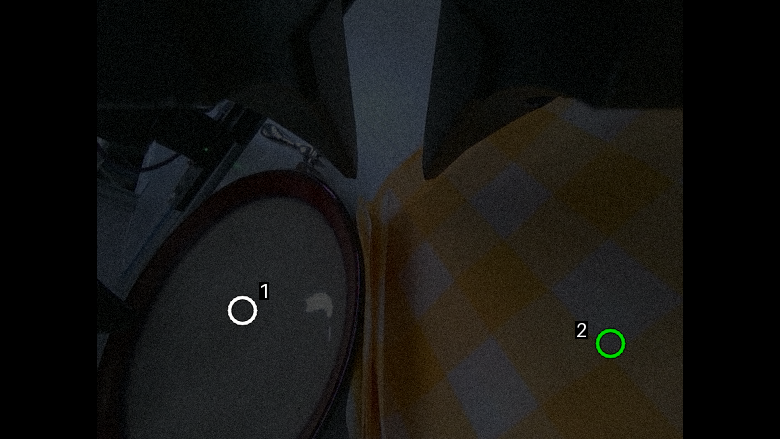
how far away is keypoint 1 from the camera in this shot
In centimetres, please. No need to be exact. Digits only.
23
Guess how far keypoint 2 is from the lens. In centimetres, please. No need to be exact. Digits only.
10
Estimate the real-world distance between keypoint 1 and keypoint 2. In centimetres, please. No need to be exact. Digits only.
21
